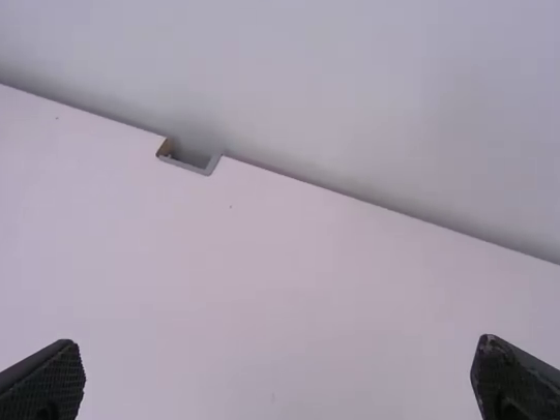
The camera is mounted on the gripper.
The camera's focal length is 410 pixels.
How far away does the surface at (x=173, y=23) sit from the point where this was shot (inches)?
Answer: The surface at (x=173, y=23) sits about 13.7 inches away.
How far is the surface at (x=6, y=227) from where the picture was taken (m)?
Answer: Looks like 0.367 meters.
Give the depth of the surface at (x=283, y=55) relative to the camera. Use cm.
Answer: About 33.8 centimeters from the camera.
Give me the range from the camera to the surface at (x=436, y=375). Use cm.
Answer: It's about 33.0 centimeters away.
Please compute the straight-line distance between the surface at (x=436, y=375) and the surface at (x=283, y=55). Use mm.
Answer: I get 292 millimeters.
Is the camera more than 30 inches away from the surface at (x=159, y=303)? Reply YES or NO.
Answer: NO.
